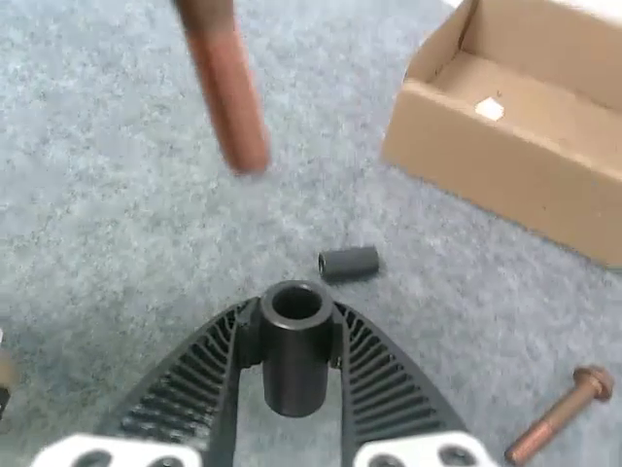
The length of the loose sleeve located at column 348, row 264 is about 4 centimeters.
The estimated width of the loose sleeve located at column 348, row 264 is 2 centimeters.
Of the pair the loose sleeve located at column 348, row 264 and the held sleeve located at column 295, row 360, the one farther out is the loose sleeve.
